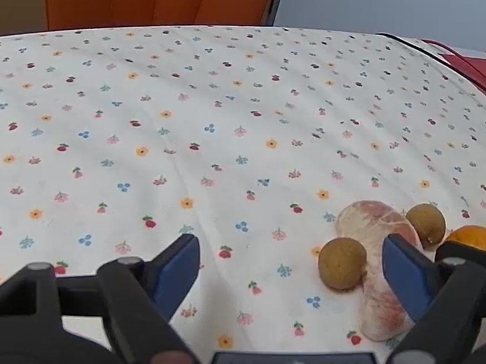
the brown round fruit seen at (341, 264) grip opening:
2.5 cm
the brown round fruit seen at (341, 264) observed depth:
20.3 cm
